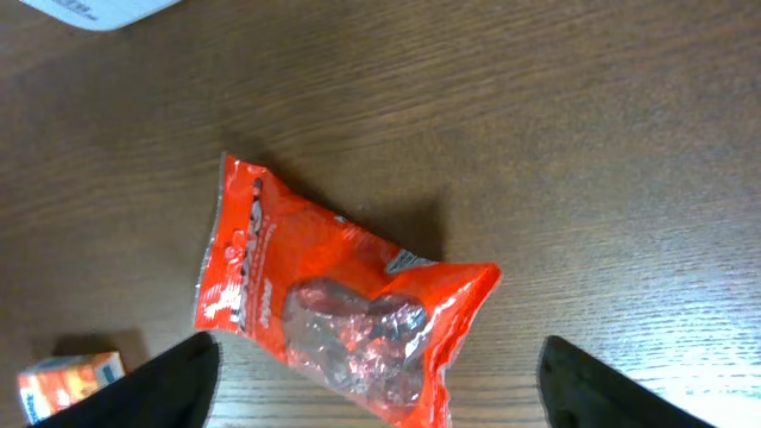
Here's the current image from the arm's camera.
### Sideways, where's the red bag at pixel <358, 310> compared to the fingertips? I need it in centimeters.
0.9 cm to the left

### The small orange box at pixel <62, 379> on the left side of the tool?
yes

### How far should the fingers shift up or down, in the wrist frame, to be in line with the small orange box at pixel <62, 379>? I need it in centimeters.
14.2 cm down

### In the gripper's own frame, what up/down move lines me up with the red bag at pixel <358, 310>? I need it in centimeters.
4.2 cm down

